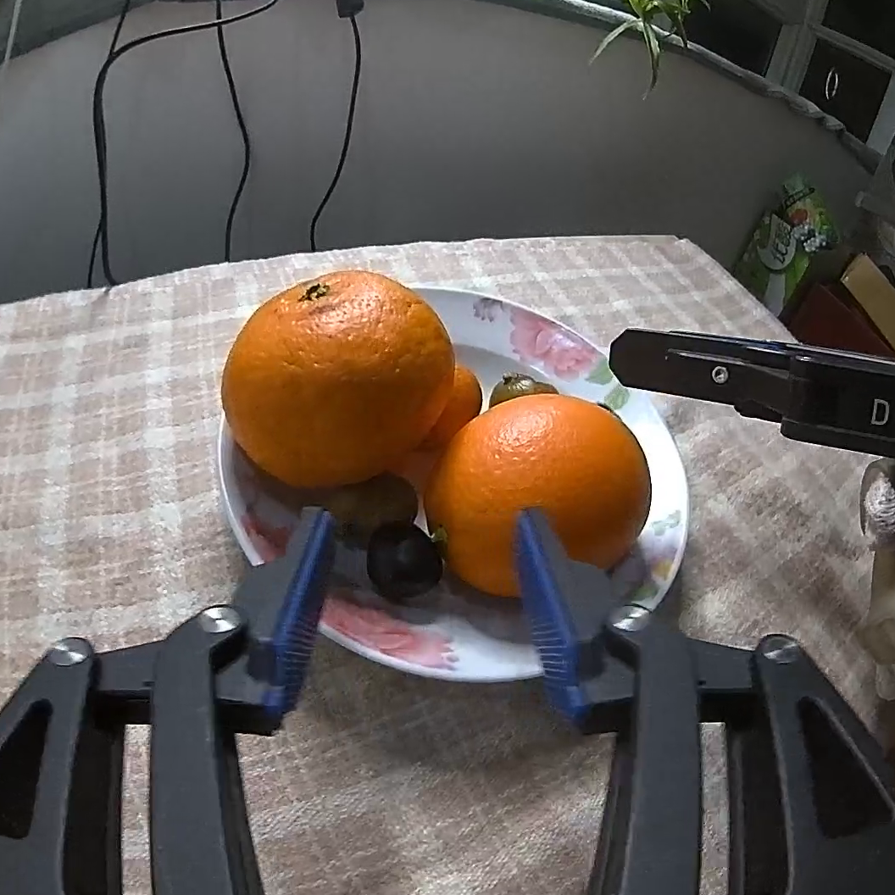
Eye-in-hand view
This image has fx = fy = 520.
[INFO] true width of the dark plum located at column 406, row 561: 0.9in
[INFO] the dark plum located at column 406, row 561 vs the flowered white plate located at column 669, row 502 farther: the flowered white plate
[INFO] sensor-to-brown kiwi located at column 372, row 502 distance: 6.6in
